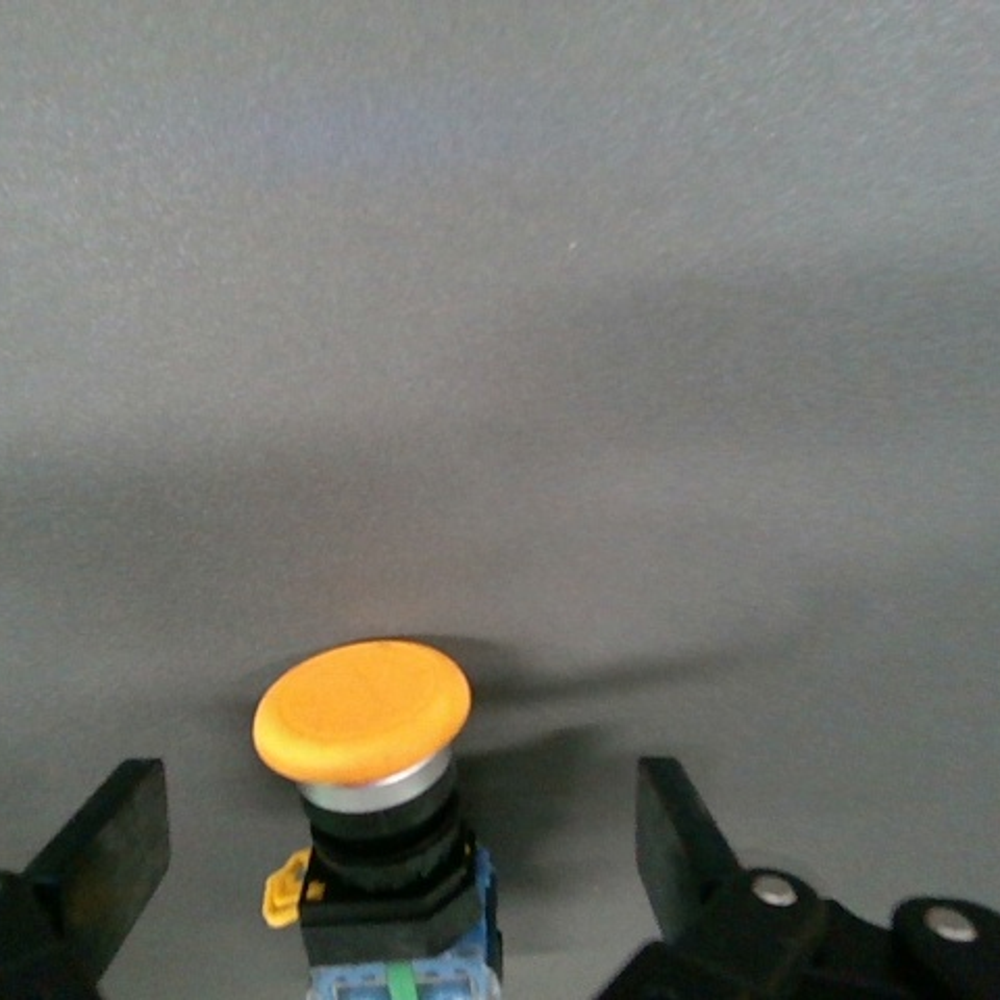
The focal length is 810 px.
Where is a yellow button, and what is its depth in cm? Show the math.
Location: (365, 709)
Opposite edges: (256, 739), (468, 686)
Size in pixels = √((468 − 256)² + (739 − 686)²) = 219 px
Real size ≈ 4.0 cm
Depth = focal length × real size ÷ size in pixels = 810 × 4.0 ÷ 219 = 14.8 cm
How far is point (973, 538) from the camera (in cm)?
15.1
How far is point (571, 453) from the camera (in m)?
0.150
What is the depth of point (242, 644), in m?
0.164
